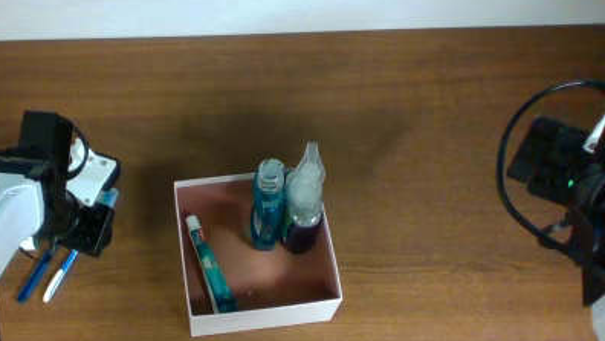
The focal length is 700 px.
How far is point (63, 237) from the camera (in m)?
0.84
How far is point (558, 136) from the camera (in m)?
0.63
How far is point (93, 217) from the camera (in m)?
0.86
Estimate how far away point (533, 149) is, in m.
0.66
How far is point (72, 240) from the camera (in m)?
0.86
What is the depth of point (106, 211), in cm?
86.1
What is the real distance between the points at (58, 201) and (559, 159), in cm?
48.6
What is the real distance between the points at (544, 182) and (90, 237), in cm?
50.4
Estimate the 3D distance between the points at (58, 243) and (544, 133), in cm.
55.2
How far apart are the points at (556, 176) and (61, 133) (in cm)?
51.2
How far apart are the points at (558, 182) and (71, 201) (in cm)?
51.2
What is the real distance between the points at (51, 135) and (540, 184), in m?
0.50
